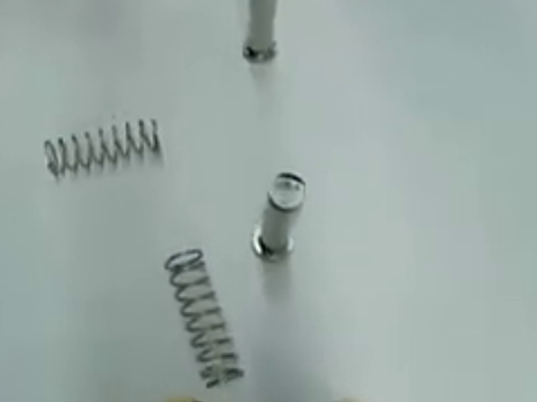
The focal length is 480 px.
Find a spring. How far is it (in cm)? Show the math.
Pixel: (196, 297)
Opposite edges: (181, 251), (223, 381)
Size in pixels = √((223 - 181)² + (381 - 251)²) = 137 px
True size ≈ 5.6 cm
Distance = focal length × true size / size in pixels = 480 × 5.6 / 137 = 19.6 cm
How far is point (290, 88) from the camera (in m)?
0.23
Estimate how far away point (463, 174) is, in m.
0.21
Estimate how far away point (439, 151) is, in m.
0.22
